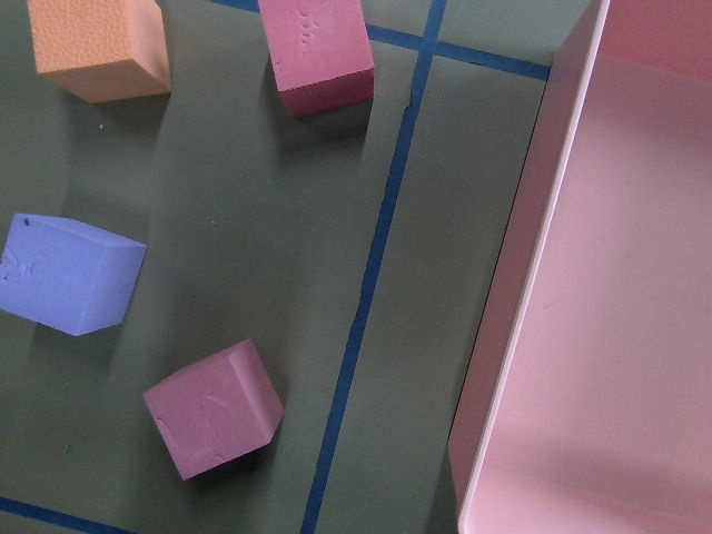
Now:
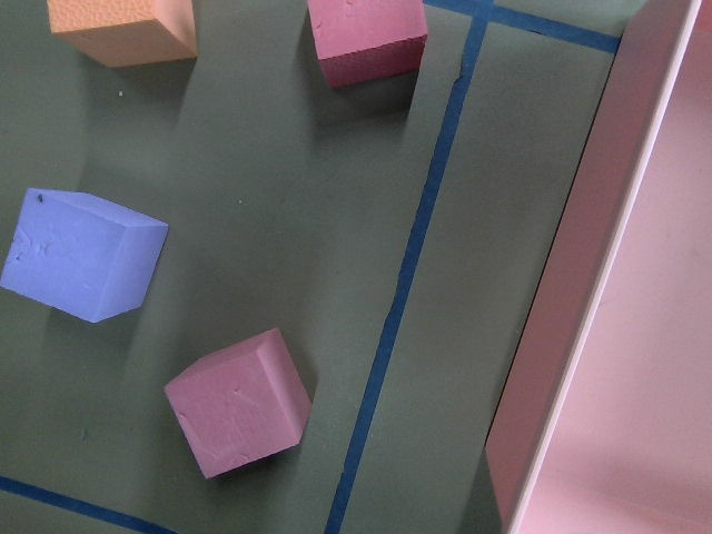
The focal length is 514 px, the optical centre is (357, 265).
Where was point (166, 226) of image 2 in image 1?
[144, 247]
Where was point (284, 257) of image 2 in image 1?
[255, 272]
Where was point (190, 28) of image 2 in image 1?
[164, 66]
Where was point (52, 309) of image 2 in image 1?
[37, 326]
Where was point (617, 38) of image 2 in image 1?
[548, 67]
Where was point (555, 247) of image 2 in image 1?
[502, 255]
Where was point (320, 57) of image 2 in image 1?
[281, 89]
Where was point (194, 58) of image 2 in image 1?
[168, 93]
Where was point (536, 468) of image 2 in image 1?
[482, 450]
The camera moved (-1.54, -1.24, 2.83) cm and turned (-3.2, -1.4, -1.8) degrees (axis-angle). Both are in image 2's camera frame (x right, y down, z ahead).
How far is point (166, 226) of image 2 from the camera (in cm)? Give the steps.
Same point in image 1: (144, 247)
Lens distortion: small
Corrected for the turn = (144, 247) rotated by (3.2, 1.4, 1.8) degrees = (159, 212)
Parallax in y = 212 − 226 = -14 px
Pixels from centre = 212 − 265 = -53 px
Depth = (focal length × move down − pixels from centre × move ahead) ÷ parallax = (514 × (-1.24) − (-53) × 2.83) ÷ (-14) = (-637.36 − (-149.99)) ÷ (-14) = -487.37 ÷ (-14) = 34.8 cm
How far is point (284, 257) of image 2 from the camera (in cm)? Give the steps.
Same point in image 1: (255, 272)
Lens distortion: small
Corrected for the turn = (255, 272) rotated by (3.2, 1.4, 1.8) degrees = (268, 240)
Parallax in y = 240 − 257 = -17 px
Pixels from centre = 240 − 265 = -25 px
Depth = (focal length × move down − pixels from centre × move ahead) ÷ parallax = (514 × (-1.24) − (-25) × 2.83) ÷ (-17) = (-637.36 − (-70.75)) ÷ (-17) = -566.61 ÷ (-17) = 33.3 cm
